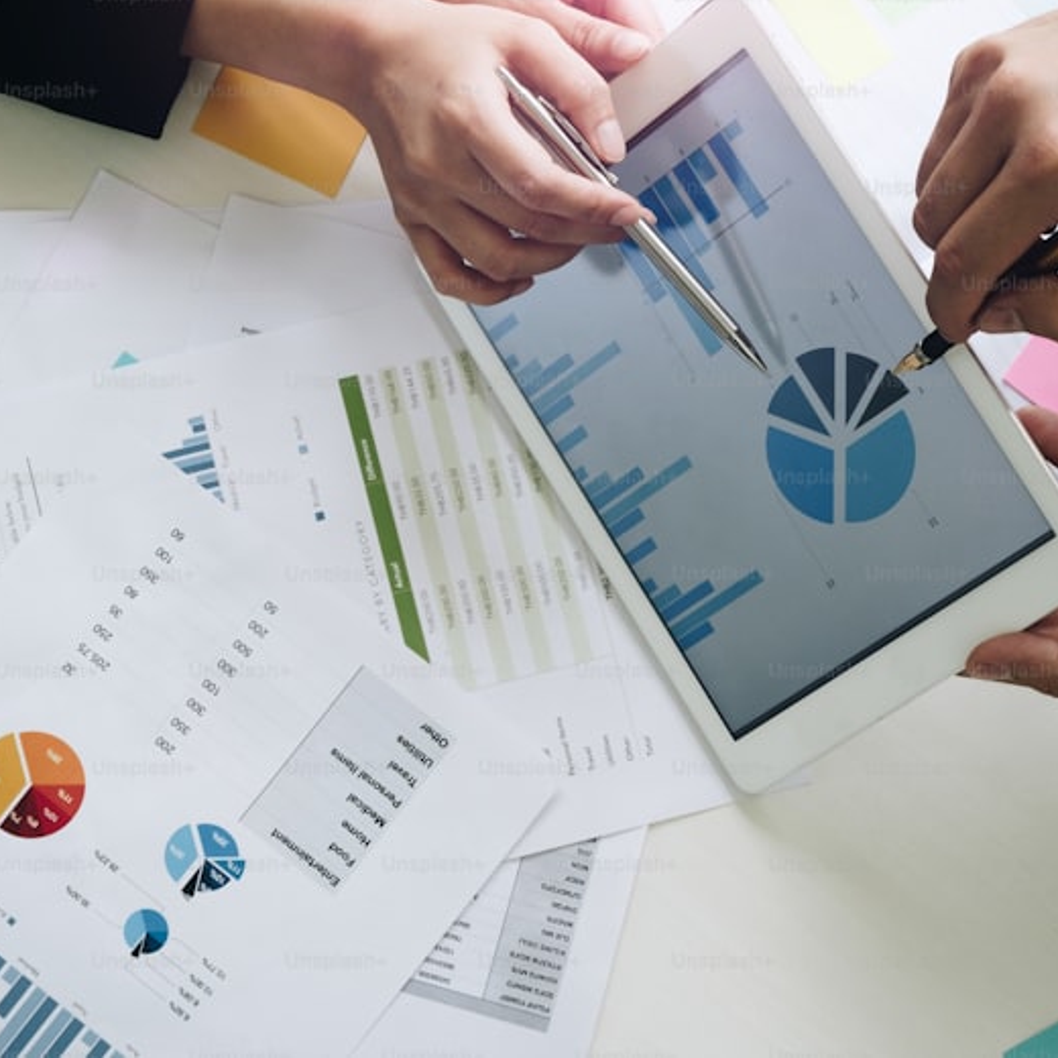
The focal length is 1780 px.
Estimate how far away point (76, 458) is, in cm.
67.8
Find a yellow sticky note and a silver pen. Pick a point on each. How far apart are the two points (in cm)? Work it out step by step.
Yellow sticky note: at (281, 123), depth: about 72.0 cm
Silver pen: at (641, 230), depth: about 61.8 cm
Difference in the image plane: about 14.7 cm
Depth difference = 72.0 - 61.8 = 10.2 cm
Straight-line distance = sqrt(difference in the image plane^2 + depth difference^2) = sqrt(14.7^2 + 10.2^2) = 17.9 cm
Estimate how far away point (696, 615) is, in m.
0.657
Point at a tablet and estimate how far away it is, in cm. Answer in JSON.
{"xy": [792, 460], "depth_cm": 62.7}
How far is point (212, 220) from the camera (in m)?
0.708
